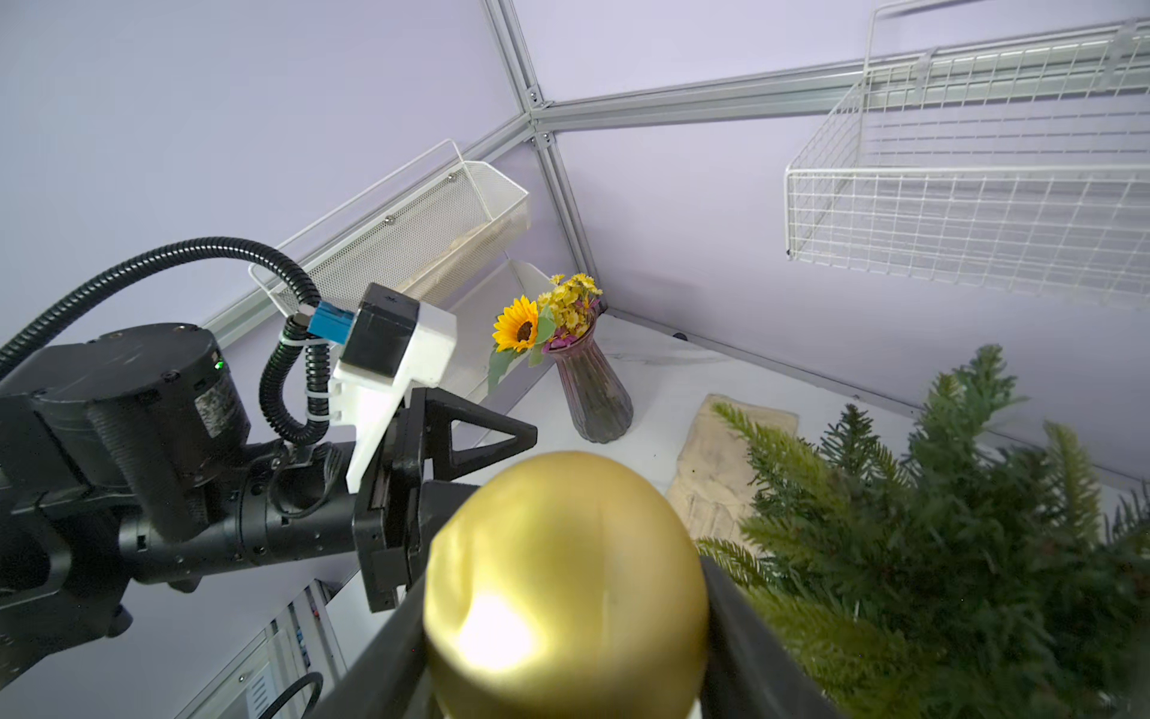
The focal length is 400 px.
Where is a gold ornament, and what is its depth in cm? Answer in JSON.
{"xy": [565, 603], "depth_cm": 6.9}
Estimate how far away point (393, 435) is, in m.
0.235
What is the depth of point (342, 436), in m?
0.227
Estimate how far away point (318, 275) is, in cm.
53.3
